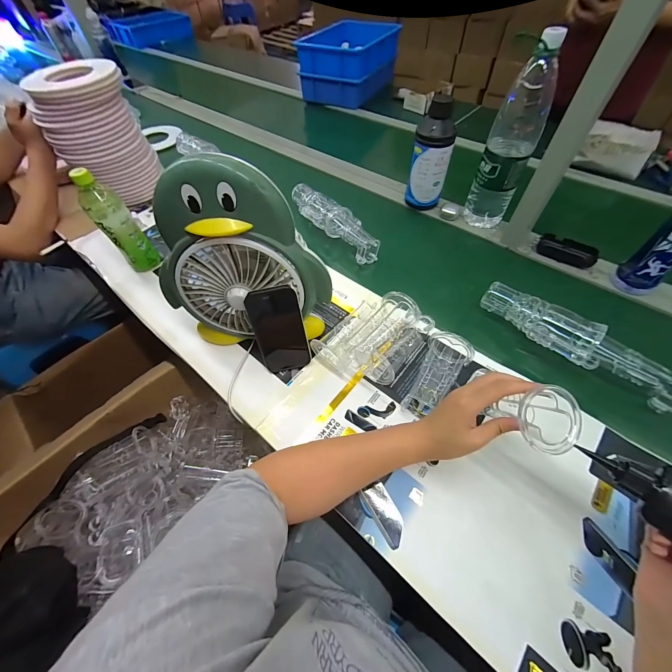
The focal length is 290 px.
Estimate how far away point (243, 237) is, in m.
0.360
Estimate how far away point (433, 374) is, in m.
0.432
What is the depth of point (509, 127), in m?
0.553
